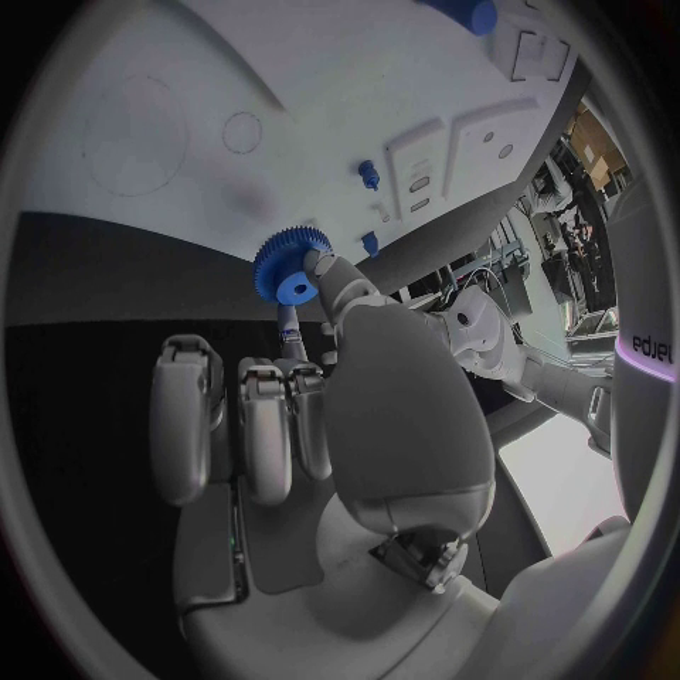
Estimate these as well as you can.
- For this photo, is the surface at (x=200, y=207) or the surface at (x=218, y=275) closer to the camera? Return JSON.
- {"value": "surface at (x=200, y=207)"}
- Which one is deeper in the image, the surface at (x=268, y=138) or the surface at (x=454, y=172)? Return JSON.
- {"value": "surface at (x=454, y=172)"}
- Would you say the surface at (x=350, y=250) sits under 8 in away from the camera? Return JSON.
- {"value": false}
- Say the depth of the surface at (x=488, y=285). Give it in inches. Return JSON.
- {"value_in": 48}
